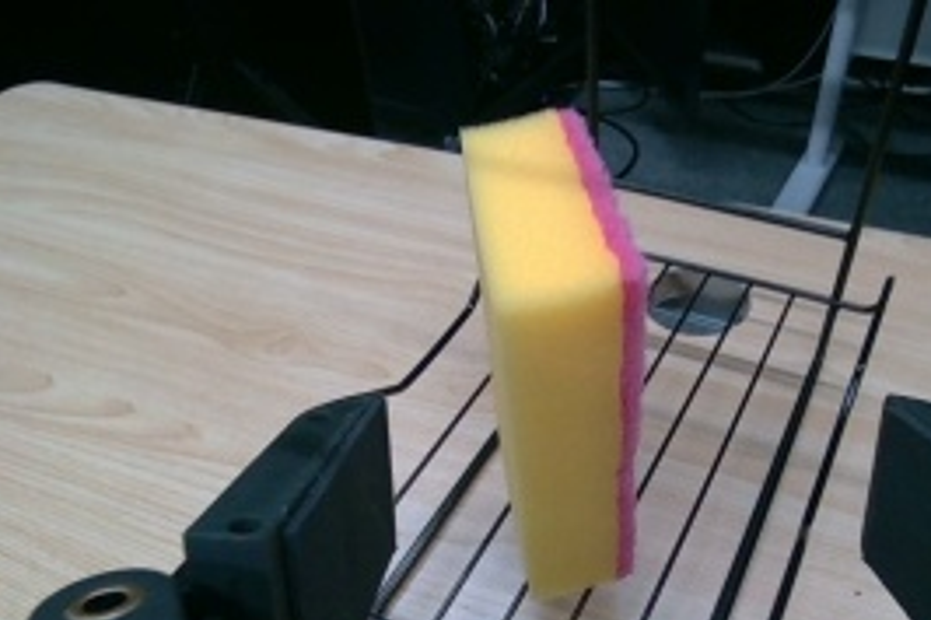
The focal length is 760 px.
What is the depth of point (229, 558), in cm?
6.8
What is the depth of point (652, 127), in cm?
178.5
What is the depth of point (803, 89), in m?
1.839
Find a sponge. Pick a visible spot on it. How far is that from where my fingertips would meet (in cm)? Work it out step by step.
Where the fingertips would meet: pixel (629, 464), depth ≈ 11.2 cm
Sponge: pixel (561, 267), depth ≈ 14.4 cm
Ahead = object depth - fingertip depth = 14.4 - 11.2 = 3.2 cm
Right of the fingertips ≈ -1.0 cm
Down from the fingertips ≈ -3.5 cm
Total distance = sqrt(ahead^2 + right^2 + down^2) = sqrt(3.2^2 + (-1.0)^2 + (-3.5)^2) = 4.8 cm
